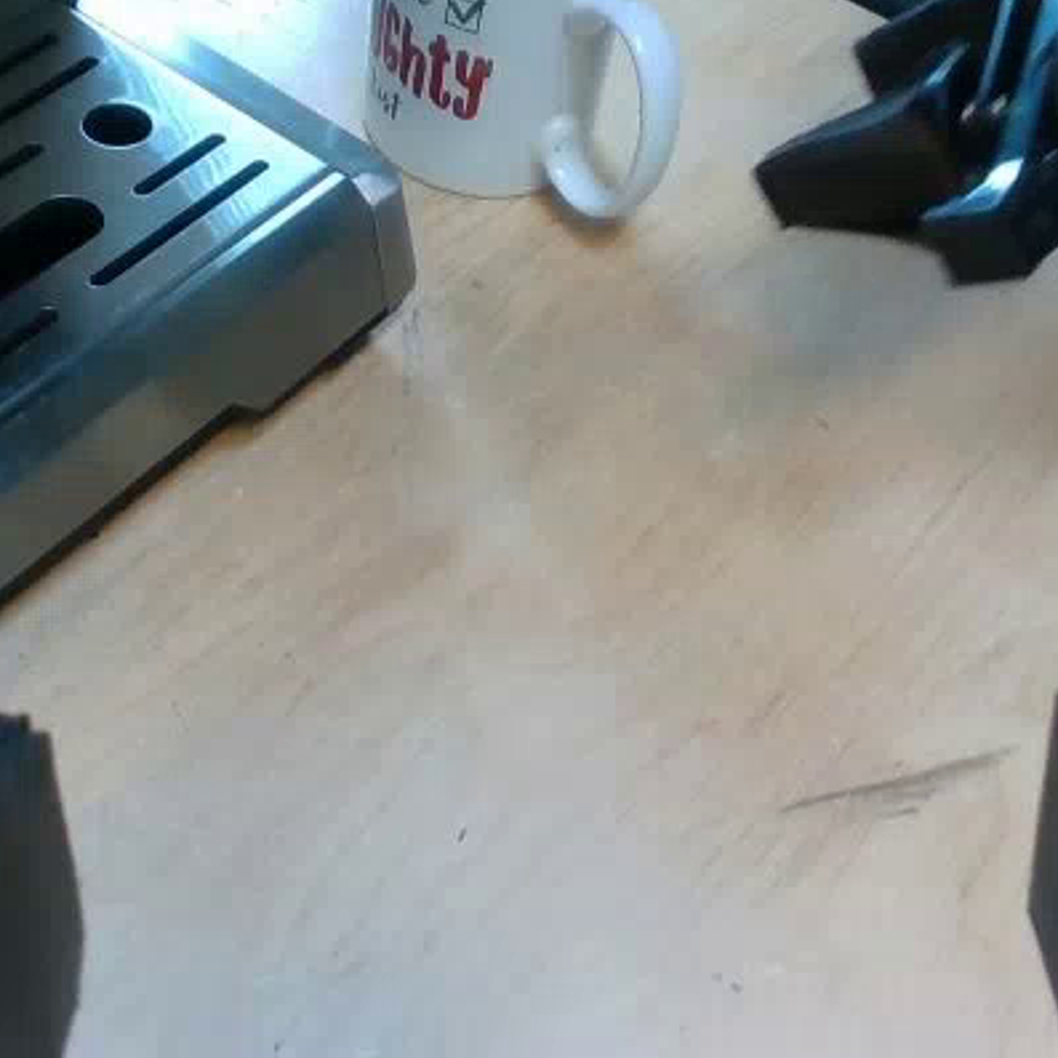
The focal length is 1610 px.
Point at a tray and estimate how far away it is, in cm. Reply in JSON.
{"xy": [35, 286], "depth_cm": 40.1}
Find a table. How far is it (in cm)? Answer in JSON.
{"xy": [702, 579], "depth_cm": 44.5}
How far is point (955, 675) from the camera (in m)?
0.44
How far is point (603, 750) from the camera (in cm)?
40.6
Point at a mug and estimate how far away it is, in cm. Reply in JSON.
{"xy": [502, 3], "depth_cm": 47.3}
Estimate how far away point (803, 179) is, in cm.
42.8
